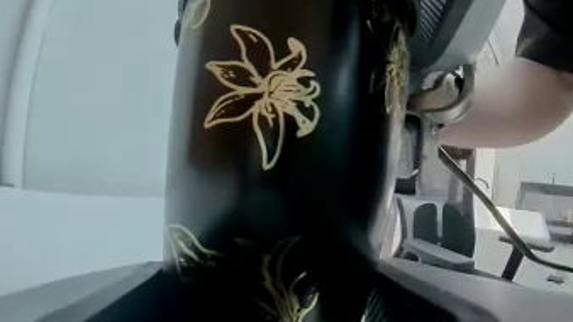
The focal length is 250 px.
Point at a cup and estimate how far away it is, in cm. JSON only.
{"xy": [297, 9], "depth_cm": 6.9}
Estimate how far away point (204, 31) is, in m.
0.079
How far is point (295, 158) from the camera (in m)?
0.070
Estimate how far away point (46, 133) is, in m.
0.424
